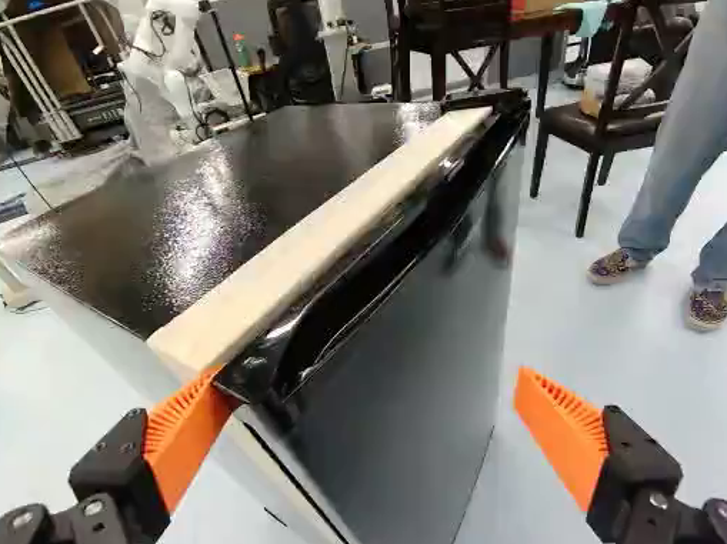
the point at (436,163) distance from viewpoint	32 centimeters
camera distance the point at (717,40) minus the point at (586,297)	-44 centimeters
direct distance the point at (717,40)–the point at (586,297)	79 centimeters
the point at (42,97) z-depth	434 centimeters
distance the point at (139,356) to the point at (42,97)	591 centimeters
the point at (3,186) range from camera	432 centimeters
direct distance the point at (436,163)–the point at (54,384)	175 centimeters
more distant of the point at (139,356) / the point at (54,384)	The point at (54,384)
